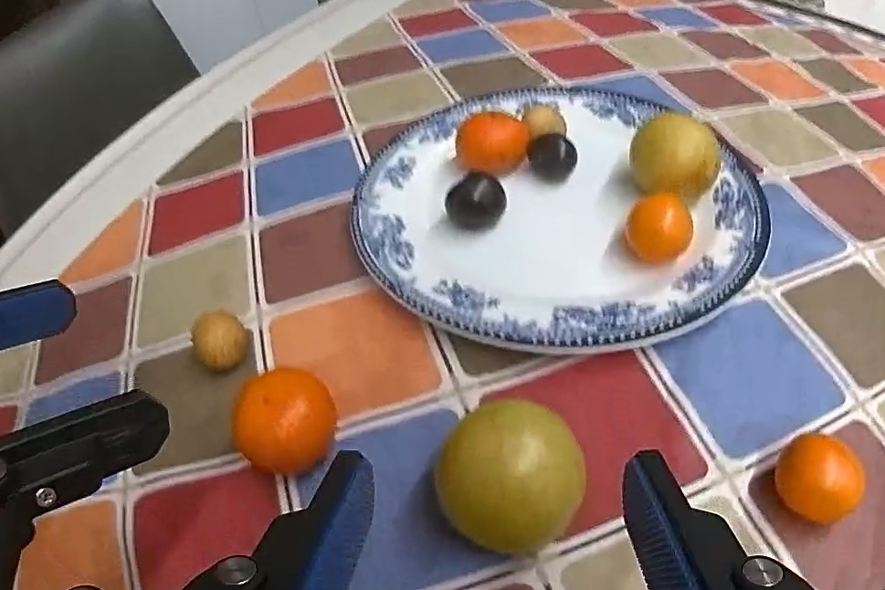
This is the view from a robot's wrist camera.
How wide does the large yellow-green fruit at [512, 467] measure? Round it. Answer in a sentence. To fit around the large yellow-green fruit at [512, 467], the fingers should spread 4cm.
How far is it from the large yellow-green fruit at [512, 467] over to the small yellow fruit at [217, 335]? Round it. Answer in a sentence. The distance of the large yellow-green fruit at [512, 467] from the small yellow fruit at [217, 335] is about 14cm.
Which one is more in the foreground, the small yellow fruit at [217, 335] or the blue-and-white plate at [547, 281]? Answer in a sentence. Of the small yellow fruit at [217, 335] and the blue-and-white plate at [547, 281], the shallower in depth is the small yellow fruit.
